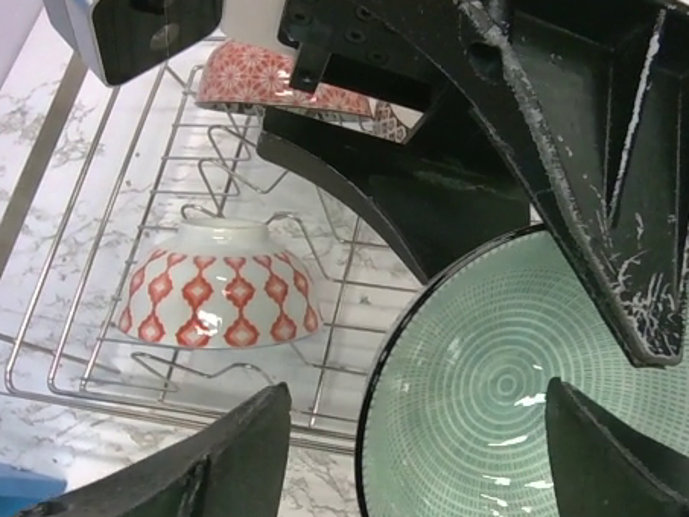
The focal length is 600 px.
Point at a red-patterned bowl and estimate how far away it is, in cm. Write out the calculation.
Pixel: (218, 286)
Edges: (130, 282), (312, 282)
Size in pixels = 312 - 130 = 182 px
Actual size ≈ 9.7 cm
Distance = focal length * actual size / size in pixels = 600 * 9.7 / 182 = 32.0 cm
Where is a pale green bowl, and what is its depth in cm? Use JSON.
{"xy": [454, 469], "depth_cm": 15.9}
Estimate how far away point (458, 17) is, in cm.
12.0
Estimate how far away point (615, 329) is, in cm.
13.8
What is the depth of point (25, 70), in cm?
55.3
